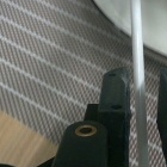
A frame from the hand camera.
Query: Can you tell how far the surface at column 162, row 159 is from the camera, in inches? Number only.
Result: 4.6
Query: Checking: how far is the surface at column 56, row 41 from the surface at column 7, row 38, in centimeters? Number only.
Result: 3.1
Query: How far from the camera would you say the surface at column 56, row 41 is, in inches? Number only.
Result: 6.6
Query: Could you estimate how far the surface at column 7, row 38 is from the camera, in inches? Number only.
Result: 6.8
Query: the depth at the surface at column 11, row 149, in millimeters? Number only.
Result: 138
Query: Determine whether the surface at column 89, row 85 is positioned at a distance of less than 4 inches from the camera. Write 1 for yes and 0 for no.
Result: 0
